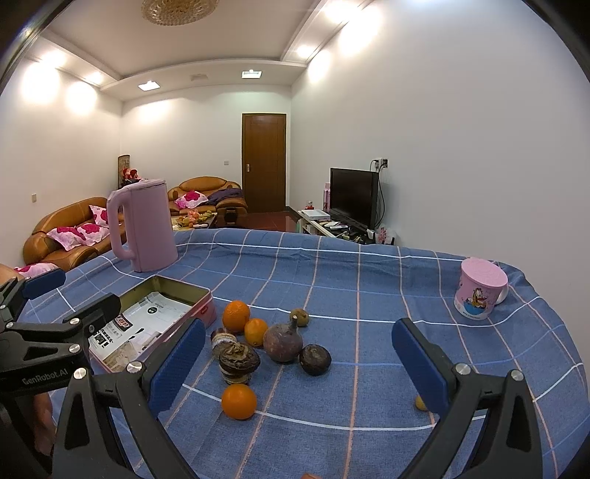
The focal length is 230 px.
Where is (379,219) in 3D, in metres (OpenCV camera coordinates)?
(0.659, -0.271, 1.736)

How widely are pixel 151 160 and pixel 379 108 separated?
4104 millimetres

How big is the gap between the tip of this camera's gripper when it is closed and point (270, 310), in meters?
0.242

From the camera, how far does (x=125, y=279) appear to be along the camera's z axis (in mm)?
425

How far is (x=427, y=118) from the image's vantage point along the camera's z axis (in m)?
1.052

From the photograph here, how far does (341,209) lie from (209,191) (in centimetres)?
262.6

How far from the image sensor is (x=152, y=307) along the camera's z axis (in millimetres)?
337

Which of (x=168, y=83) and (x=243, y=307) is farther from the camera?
(x=168, y=83)

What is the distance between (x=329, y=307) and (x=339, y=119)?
241.1 cm

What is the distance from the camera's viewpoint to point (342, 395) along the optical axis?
0.209 meters

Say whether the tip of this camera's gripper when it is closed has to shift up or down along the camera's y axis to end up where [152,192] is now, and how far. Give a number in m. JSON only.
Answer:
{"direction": "up", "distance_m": 0.178}

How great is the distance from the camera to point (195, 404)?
0.609 ft

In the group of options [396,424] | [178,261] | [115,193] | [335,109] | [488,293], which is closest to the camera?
[396,424]

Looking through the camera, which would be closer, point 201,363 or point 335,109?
point 201,363

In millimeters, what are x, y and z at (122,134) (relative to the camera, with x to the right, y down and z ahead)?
(-3538, -2396, 3051)

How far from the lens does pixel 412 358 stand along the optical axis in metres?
0.082

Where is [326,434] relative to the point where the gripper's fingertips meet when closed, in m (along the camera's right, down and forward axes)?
(0.027, 0.138, 0.035)

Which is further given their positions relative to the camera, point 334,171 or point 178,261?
point 334,171

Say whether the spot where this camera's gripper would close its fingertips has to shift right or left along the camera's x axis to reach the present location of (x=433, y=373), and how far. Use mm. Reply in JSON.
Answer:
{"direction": "right", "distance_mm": 49}

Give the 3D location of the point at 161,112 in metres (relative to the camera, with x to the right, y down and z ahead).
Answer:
(-2.670, -2.760, 3.194)

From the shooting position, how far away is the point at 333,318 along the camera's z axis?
0.342 m

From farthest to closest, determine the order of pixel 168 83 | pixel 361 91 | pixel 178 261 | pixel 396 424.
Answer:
pixel 168 83 > pixel 361 91 > pixel 178 261 > pixel 396 424

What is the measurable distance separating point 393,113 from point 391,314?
1.621m

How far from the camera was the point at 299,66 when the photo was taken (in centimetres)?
284.8

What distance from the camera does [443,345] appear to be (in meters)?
0.263

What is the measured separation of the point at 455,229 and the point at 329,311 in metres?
1.088

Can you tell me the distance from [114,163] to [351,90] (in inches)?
169.06
